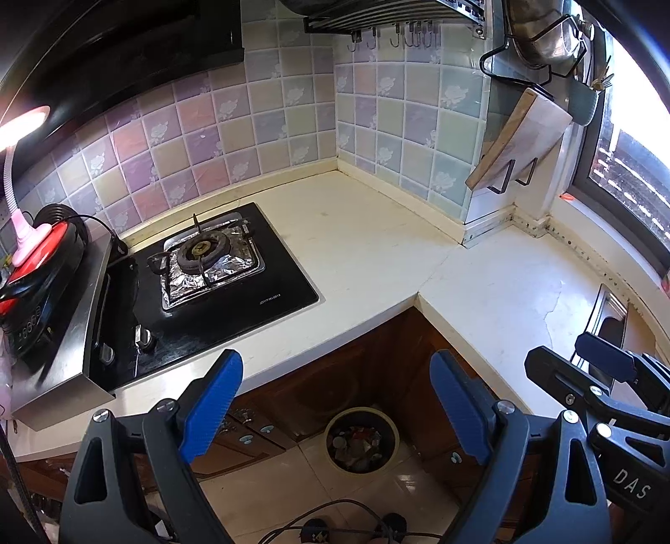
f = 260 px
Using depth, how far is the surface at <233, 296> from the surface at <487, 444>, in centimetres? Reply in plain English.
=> A string stretched from the surface at <233, 296> to the surface at <487, 444> would measure 43.6 centimetres.
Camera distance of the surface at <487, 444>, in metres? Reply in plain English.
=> The distance from the camera to the surface at <487, 444> is 0.058 metres.
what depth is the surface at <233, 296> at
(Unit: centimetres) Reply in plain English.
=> The range from the camera to the surface at <233, 296> is 43.1 centimetres.
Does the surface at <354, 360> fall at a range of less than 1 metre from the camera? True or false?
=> true
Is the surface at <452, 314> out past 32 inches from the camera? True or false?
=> false
